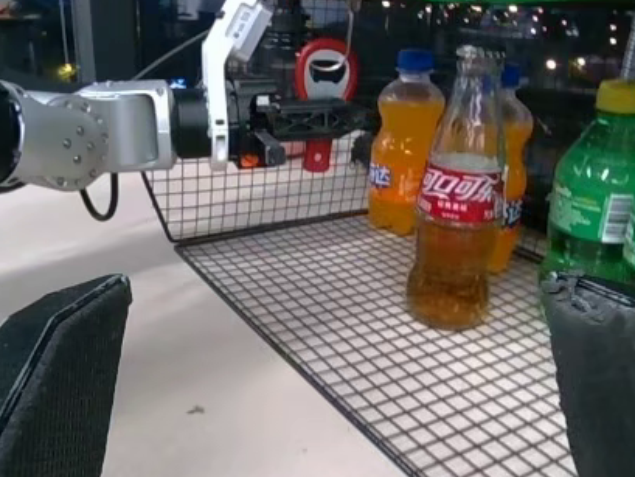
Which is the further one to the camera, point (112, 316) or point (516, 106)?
point (516, 106)

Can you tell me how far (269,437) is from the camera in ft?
0.98

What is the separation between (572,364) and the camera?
0.09 metres

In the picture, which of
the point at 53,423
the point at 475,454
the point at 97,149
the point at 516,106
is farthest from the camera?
the point at 516,106

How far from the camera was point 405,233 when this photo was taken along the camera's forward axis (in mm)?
537

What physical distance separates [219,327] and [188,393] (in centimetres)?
7.1

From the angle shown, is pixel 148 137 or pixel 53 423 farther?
pixel 148 137

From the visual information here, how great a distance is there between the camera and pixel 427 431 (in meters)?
0.31

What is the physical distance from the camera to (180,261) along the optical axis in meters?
0.47

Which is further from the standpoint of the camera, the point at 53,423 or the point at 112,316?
the point at 112,316

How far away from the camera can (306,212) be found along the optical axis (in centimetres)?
58.0

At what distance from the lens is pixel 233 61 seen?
0.41m

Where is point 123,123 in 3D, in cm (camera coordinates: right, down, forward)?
(-12.2, -7.2, 37.7)

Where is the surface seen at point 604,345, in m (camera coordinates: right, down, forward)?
(0.038, 0.014, 0.083)

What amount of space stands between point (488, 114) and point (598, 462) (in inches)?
12.68

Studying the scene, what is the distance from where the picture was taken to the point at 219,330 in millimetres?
385

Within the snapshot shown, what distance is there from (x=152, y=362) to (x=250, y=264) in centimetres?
14.5

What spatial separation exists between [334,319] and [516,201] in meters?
0.16

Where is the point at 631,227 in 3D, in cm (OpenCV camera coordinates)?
(17.5, -0.6, 35.3)

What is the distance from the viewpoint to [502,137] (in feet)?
1.27

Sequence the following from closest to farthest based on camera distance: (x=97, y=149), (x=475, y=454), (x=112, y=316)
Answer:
(x=112, y=316), (x=475, y=454), (x=97, y=149)

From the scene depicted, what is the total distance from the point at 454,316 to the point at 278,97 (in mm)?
185

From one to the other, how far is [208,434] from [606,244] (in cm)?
25.8
